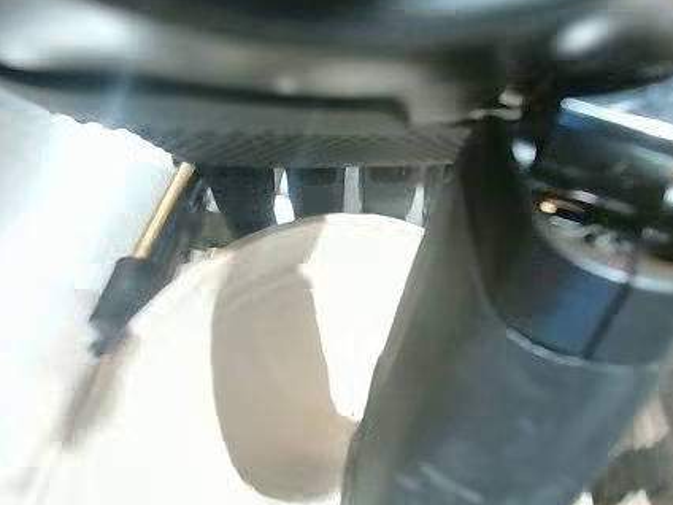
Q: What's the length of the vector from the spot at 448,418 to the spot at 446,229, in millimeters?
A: 25 millimeters.
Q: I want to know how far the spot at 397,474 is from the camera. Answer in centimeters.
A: 7 centimeters.
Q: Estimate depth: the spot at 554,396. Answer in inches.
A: 2 inches.
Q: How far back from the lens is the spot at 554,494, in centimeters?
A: 6 centimeters.
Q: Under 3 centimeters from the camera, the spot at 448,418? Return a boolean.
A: False
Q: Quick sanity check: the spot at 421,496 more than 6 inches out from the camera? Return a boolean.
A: False
